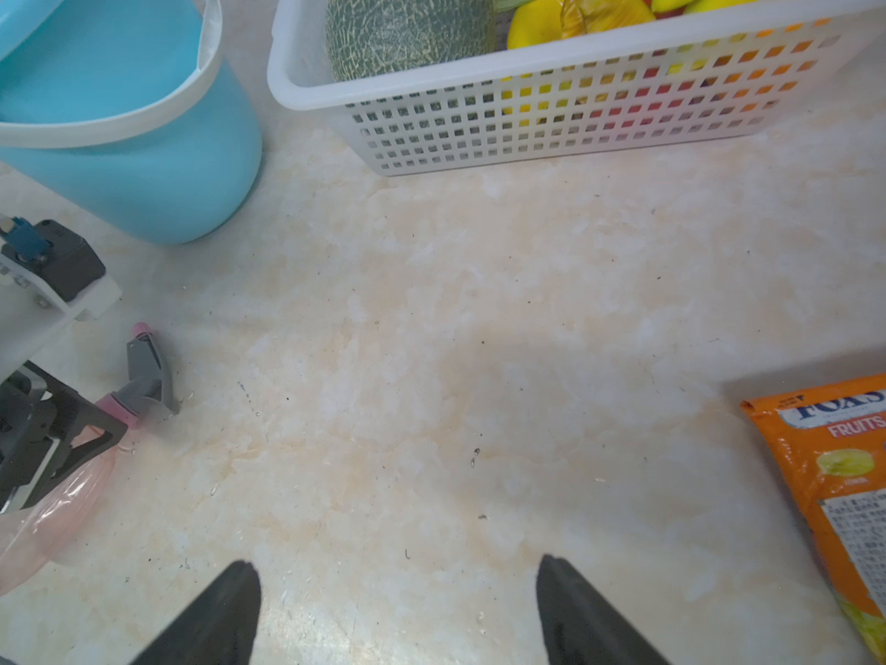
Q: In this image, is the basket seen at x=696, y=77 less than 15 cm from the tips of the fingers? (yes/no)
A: no
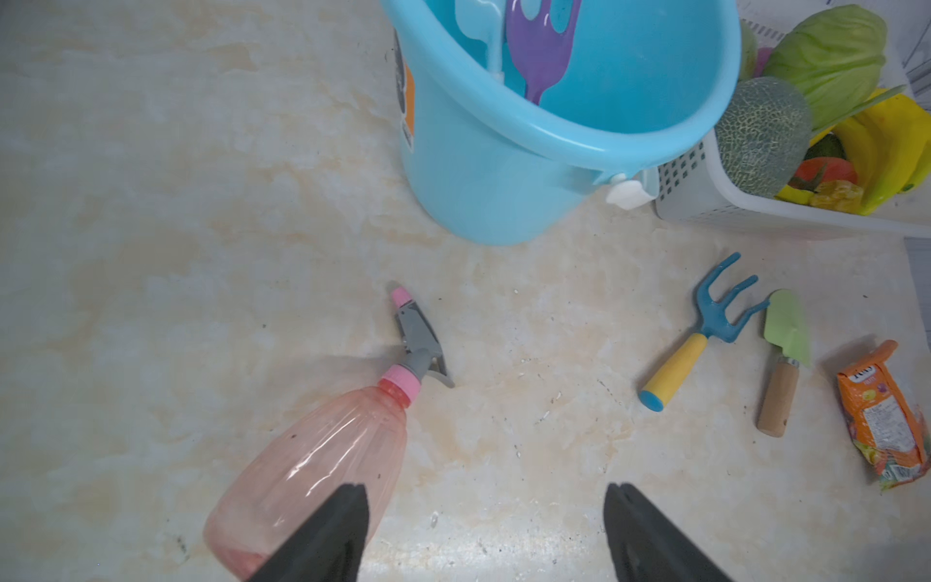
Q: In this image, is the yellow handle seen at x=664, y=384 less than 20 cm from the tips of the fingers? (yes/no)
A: no
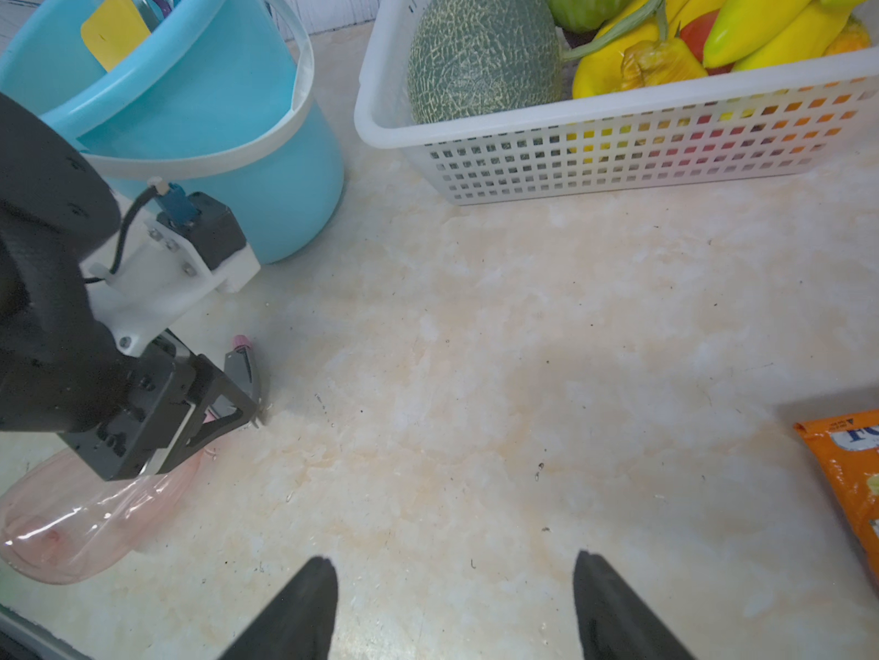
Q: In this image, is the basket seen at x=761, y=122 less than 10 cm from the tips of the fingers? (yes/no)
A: no
